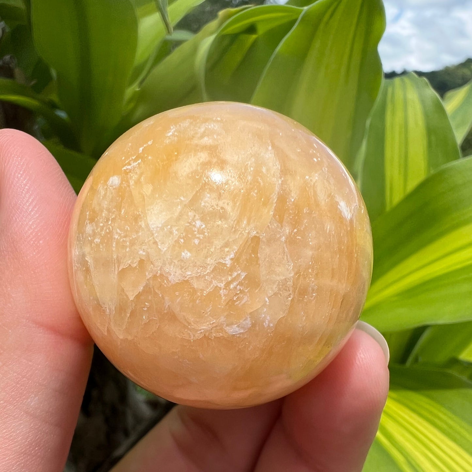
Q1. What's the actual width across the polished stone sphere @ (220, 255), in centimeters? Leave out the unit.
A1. 4.8

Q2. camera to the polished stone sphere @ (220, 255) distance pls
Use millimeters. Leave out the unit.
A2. 97

